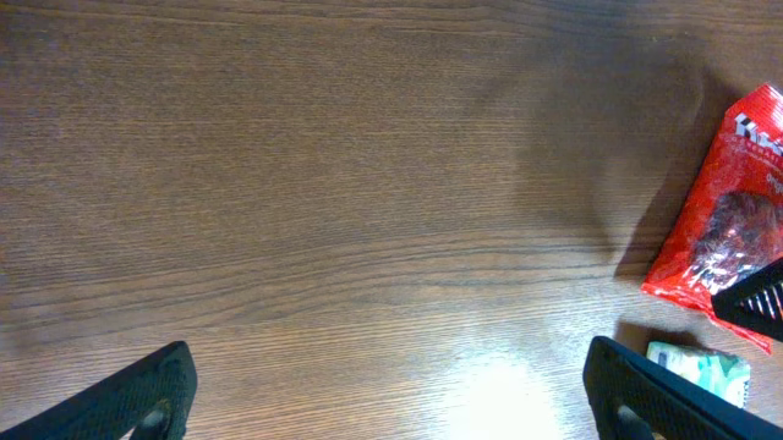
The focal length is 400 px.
Q: Would you say the end effector should go up or down, in its camera view, to point directly at the green packet? Reply in plain English.
A: Move the hand down.
Q: Question for the scene: gripper goes 300 millimetres ahead in its facing direction — is the snack bag at (724,242) still beyond it? Write 1 for yes and 0 for no.
A: 0
Q: 250 millimetres forward along the gripper axis — would that still leave it short of the green packet? Write 1 for yes and 0 for no.
A: 0
